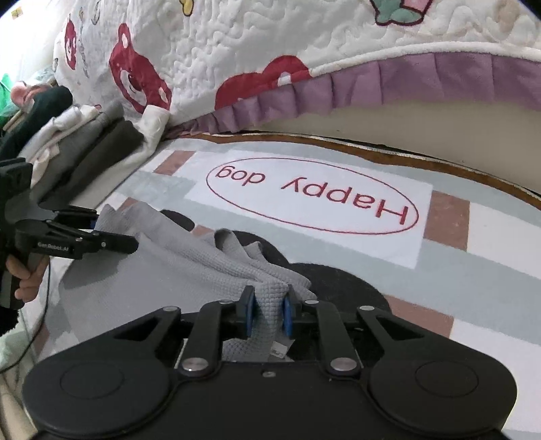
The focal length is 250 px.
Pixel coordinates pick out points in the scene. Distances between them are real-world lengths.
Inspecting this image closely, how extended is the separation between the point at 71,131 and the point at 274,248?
17.60 inches

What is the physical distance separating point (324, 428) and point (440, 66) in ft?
0.863

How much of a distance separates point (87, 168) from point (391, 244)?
1.672ft

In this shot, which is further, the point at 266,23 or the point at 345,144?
the point at 345,144

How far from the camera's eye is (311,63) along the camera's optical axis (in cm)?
23.7

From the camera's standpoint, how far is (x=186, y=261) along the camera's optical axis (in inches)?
7.85

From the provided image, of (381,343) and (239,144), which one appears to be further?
(239,144)

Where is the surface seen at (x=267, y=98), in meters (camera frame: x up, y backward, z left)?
(0.187, -0.311, 0.002)

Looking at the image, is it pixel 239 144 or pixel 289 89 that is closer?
pixel 289 89

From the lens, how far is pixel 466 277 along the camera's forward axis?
161mm

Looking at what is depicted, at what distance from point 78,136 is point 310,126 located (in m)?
0.428

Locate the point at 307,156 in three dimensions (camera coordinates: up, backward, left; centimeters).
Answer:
(10.0, -31.0, -4.9)

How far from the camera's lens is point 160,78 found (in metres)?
0.392

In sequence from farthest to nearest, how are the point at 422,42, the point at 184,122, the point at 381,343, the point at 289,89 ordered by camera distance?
the point at 184,122, the point at 289,89, the point at 422,42, the point at 381,343

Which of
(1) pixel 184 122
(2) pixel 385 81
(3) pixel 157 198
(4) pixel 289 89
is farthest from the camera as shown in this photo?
(1) pixel 184 122

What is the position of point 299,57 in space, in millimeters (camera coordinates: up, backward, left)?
(205, -238, -34)

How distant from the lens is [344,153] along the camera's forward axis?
0.294 metres

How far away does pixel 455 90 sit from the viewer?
0.512ft

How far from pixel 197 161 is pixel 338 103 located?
0.236 m

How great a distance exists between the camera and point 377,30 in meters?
0.165

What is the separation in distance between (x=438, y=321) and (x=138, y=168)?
1.769ft

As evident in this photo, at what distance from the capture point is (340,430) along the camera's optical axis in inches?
1.43

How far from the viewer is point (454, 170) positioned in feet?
0.746
